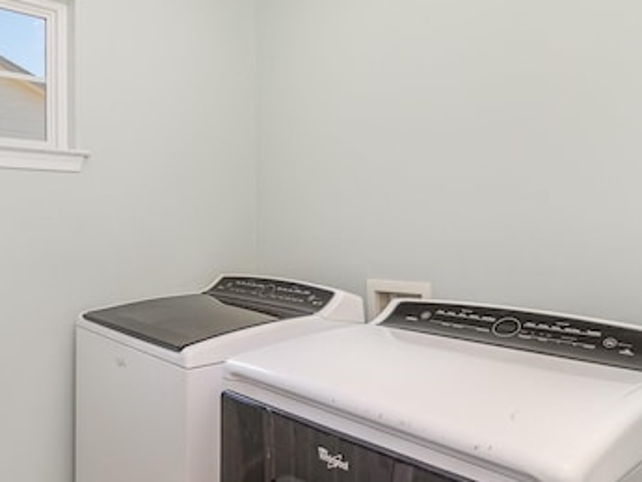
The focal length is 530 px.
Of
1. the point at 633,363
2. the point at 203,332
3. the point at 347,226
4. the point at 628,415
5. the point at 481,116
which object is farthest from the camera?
the point at 347,226

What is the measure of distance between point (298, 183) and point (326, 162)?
17cm

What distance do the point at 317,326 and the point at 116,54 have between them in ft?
4.06

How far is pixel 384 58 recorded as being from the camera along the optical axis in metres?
1.92

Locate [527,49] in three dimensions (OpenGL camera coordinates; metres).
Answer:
(0.58, 0.55, -1.60)

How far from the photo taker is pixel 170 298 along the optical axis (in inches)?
74.4

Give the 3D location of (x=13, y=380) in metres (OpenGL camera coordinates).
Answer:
(-1.02, -0.46, -1.64)

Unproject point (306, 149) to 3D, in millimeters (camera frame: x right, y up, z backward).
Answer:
(-72, 377, -2176)

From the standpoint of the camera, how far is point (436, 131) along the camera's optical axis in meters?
1.80

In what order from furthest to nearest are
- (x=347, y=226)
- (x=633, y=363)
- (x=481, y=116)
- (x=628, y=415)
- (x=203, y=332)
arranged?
(x=347, y=226) > (x=481, y=116) > (x=203, y=332) > (x=633, y=363) > (x=628, y=415)

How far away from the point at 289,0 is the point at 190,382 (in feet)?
5.50

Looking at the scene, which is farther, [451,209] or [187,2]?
[187,2]

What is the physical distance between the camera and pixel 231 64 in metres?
2.29

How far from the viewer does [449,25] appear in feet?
5.76

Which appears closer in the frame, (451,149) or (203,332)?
(203,332)

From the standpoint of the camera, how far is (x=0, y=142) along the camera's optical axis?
1586 millimetres

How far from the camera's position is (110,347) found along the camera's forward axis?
61.0 inches

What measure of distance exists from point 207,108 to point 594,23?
139 centimetres

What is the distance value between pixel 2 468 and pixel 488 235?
1.73 meters

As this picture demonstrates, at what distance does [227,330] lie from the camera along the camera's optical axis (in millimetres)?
1440

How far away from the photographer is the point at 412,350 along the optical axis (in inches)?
51.7

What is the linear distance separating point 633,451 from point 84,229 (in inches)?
64.6

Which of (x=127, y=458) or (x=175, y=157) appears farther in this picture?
(x=175, y=157)
